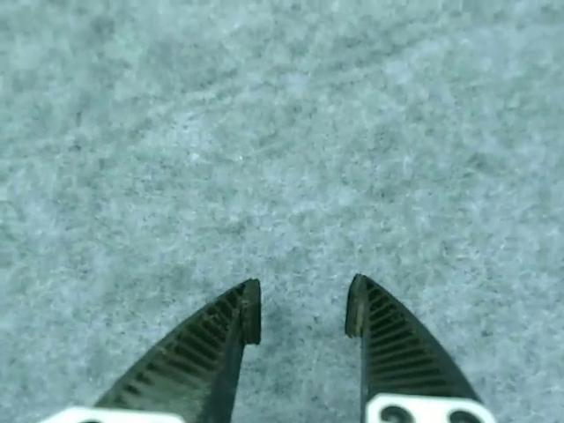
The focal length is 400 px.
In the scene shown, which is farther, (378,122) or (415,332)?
(378,122)

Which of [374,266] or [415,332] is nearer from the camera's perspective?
[415,332]

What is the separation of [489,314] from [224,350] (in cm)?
8.5

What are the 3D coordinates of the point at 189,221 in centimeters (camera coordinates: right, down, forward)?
(-3.4, 0.3, 13.2)

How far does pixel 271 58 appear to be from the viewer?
0.128 meters

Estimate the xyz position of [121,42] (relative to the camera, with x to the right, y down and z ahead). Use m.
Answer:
(-0.056, -0.055, 0.131)

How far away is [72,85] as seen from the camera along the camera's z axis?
0.132 meters

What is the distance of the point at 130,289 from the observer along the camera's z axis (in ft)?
0.439

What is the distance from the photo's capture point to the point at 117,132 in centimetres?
13.2

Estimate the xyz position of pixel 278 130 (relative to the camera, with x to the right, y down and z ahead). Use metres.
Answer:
(-0.005, -0.026, 0.129)

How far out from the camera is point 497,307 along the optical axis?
127mm

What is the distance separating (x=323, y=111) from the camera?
0.419ft

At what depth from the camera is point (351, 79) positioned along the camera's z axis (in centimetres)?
12.7

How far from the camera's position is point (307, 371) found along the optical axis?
0.131 metres

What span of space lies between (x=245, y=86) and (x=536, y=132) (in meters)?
0.093

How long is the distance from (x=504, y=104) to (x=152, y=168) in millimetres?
114

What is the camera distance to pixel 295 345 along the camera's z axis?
131 mm

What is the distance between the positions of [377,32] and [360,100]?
22 millimetres

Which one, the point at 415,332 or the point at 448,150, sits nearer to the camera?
the point at 415,332

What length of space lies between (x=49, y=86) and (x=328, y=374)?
13.3 centimetres
